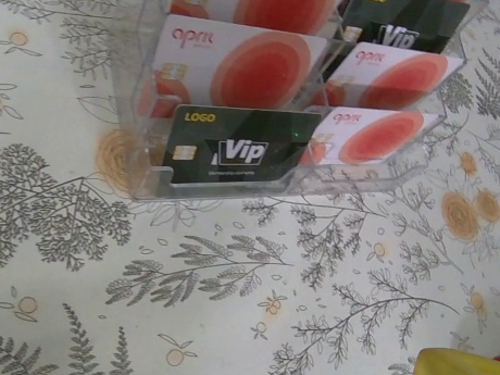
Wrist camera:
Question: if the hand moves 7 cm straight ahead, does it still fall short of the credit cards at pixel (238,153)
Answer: Yes

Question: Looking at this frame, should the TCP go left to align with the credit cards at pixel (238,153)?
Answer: No

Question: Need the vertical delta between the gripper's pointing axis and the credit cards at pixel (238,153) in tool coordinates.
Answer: 0.5 cm up

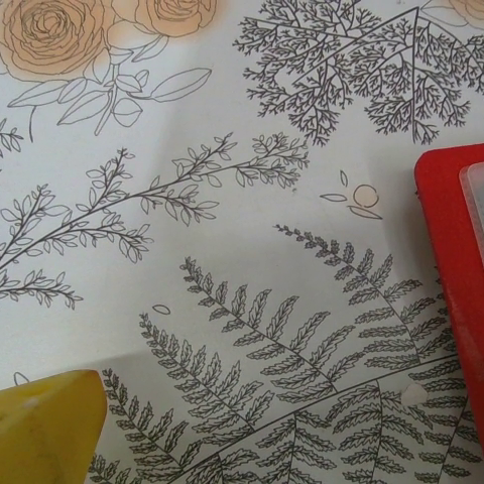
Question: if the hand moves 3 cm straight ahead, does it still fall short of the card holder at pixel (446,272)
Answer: No

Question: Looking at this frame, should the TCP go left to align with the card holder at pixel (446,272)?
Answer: No

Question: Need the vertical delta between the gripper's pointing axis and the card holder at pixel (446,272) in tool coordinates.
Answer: 2.0 cm up

